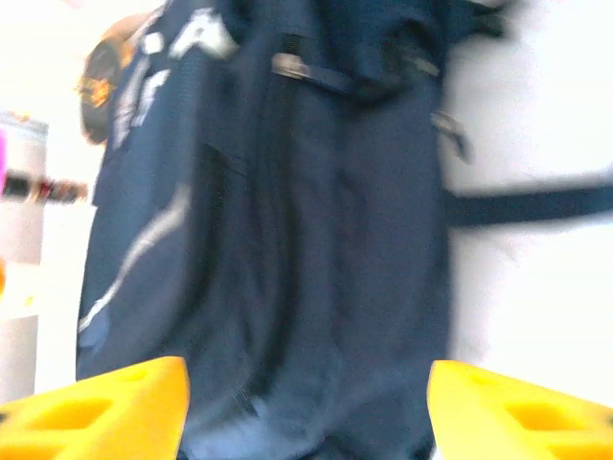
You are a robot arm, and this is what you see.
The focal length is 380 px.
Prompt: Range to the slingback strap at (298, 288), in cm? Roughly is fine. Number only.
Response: not in frame

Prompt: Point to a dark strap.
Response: (528, 206)

